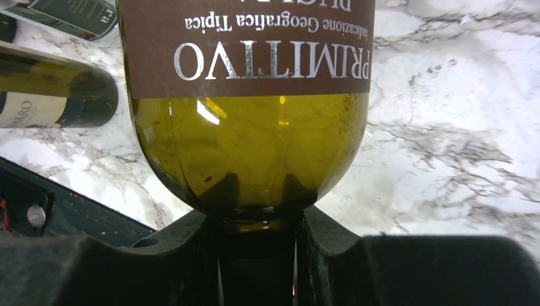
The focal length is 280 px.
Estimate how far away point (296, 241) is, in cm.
10.5
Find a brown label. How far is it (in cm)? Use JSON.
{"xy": [213, 48], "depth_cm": 5.9}
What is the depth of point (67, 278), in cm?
3.4
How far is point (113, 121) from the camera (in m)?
0.331
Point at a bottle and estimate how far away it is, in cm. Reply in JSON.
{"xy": [58, 94], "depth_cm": 25.3}
